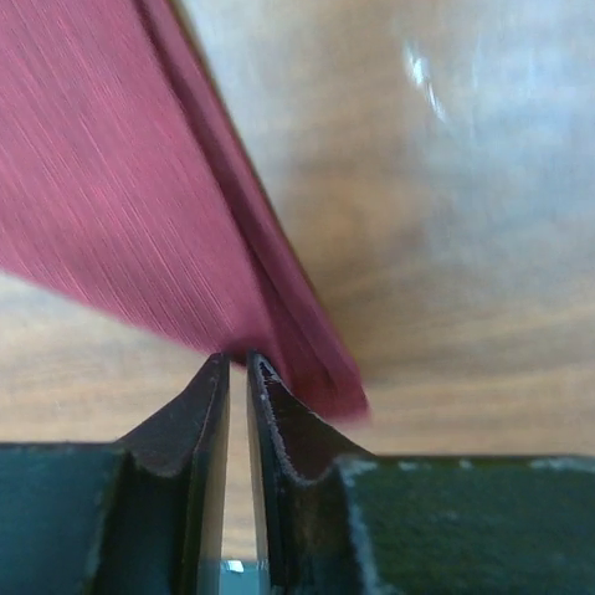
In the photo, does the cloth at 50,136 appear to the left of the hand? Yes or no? Yes
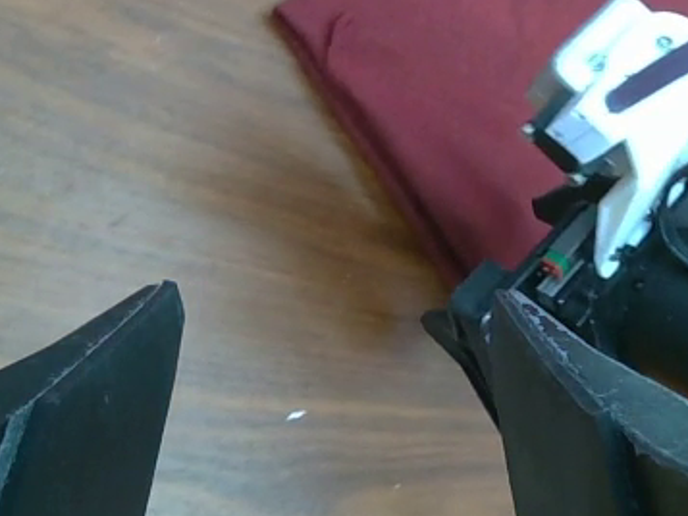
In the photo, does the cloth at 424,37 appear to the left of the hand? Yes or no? No
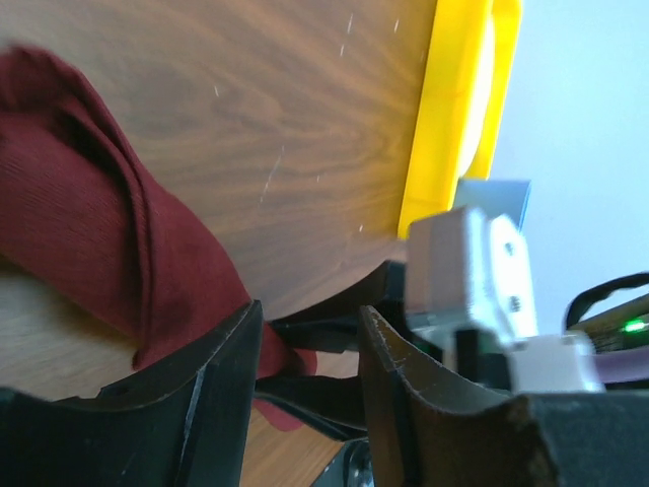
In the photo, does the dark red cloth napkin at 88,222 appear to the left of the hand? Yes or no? Yes
